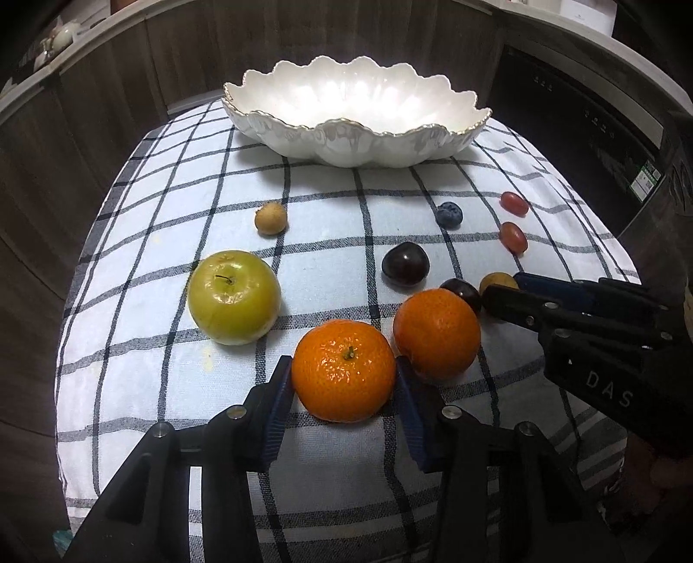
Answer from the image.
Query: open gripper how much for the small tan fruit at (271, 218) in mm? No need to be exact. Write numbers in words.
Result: twenty-four millimetres
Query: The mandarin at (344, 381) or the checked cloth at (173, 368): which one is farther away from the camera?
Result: the checked cloth
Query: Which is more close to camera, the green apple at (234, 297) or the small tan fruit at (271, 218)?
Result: the green apple
